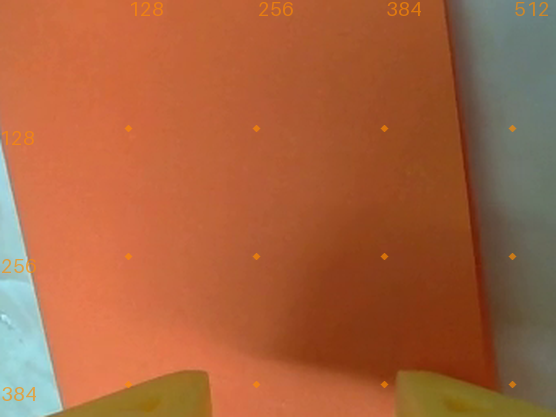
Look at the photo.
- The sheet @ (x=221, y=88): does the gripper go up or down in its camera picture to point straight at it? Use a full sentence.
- Seen from the hand camera, aiming at the sheet @ (x=221, y=88) calls for a shift up.
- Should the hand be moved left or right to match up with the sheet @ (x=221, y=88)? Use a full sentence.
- Relative to the gripper, the sheet @ (x=221, y=88) is on the left.
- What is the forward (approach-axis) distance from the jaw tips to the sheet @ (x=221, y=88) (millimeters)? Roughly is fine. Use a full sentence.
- The approach depth from the fingertips to the sheet @ (x=221, y=88) is about 26 millimeters.
